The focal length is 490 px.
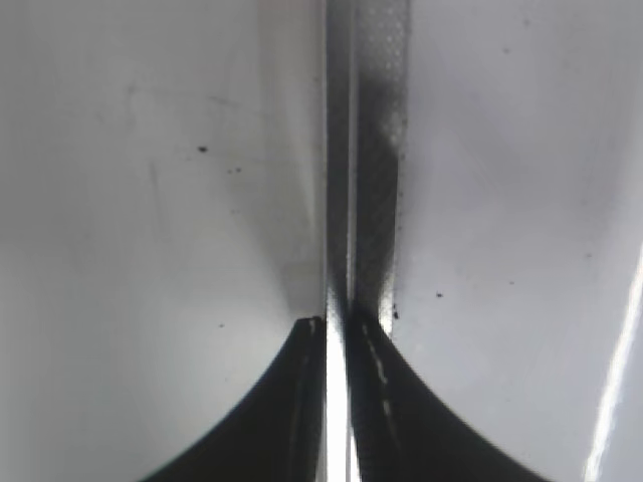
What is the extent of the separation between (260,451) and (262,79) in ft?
0.236

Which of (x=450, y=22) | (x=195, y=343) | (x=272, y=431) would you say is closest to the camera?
(x=272, y=431)

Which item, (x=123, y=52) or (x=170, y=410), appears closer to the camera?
(x=123, y=52)

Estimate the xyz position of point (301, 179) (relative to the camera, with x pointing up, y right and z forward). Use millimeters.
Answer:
(10, -5, 113)

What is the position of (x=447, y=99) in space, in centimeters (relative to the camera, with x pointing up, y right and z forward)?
(2.7, 2.7, 10.7)

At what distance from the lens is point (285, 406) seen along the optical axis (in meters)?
0.079

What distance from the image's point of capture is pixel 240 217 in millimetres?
116

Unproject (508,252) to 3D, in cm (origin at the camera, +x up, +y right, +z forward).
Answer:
(-0.7, 4.6, 12.1)

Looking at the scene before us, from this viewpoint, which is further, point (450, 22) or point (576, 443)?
point (576, 443)

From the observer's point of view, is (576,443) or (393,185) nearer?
(393,185)

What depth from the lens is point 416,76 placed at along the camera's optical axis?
104 mm

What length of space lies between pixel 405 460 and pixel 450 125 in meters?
0.071

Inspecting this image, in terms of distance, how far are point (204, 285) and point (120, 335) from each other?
2.6 cm

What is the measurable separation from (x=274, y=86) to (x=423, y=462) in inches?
3.01

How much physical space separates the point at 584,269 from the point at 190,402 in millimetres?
108

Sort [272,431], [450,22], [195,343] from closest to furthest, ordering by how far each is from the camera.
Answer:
1. [272,431]
2. [450,22]
3. [195,343]

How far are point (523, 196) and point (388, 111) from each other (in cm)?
3.8

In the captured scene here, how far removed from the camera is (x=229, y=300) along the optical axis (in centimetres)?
12.4

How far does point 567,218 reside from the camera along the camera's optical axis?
0.387 feet

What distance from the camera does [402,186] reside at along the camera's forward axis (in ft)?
0.371

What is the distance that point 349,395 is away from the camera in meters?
0.127

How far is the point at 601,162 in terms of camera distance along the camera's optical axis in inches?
4.45

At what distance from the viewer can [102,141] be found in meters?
0.109
